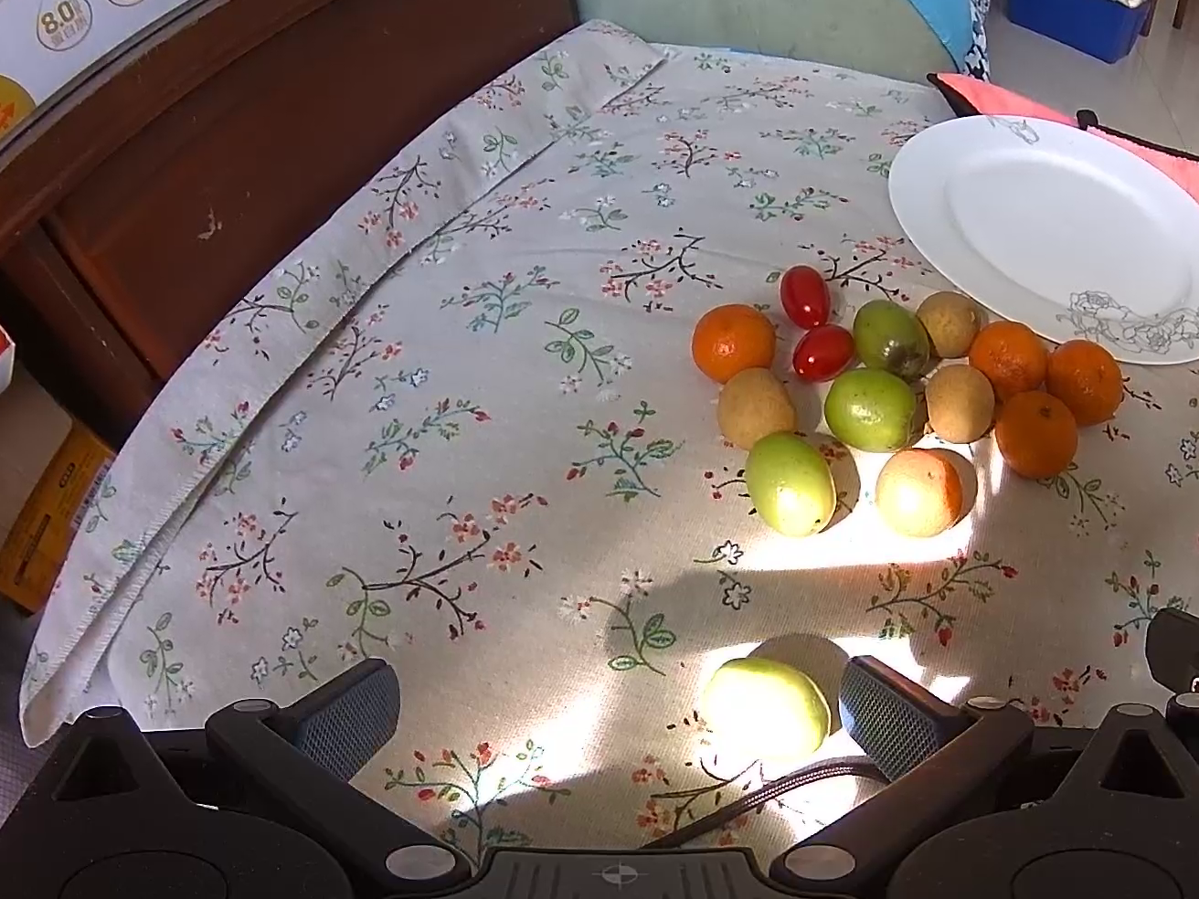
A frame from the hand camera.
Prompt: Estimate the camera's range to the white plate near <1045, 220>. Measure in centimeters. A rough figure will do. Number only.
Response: 29

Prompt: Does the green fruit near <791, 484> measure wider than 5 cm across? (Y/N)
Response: N

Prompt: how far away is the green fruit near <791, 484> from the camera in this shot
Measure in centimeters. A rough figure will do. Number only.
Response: 21

